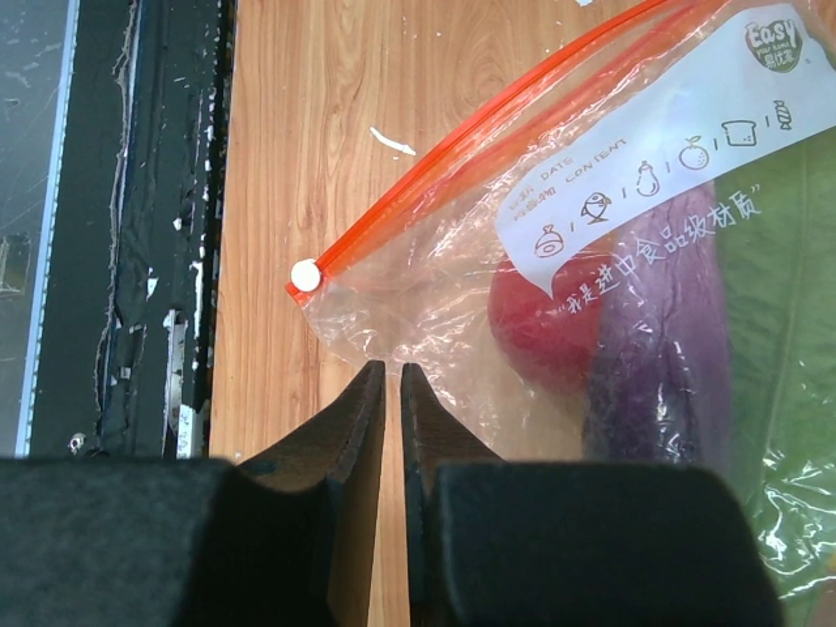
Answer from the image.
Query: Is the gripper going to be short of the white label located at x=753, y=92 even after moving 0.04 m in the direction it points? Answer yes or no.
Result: yes
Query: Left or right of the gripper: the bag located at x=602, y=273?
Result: Right for the bag located at x=602, y=273.
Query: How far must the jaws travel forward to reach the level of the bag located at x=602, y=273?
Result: About 3.1 cm.
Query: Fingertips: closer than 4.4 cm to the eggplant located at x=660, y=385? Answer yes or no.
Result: no
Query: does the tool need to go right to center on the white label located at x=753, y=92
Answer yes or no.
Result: yes
